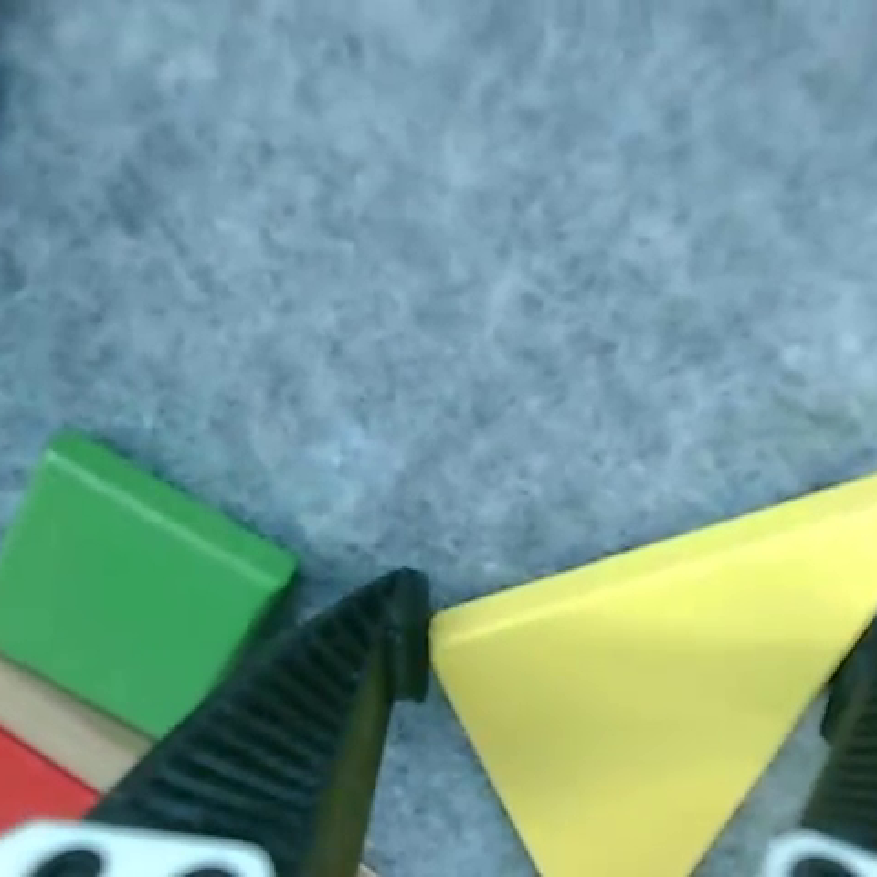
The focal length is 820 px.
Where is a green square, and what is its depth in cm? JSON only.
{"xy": [123, 592], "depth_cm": 11.0}
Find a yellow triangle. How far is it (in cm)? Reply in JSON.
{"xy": [627, 689], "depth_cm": 11.0}
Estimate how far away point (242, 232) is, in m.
0.099
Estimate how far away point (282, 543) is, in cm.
11.4
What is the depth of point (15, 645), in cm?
11.5
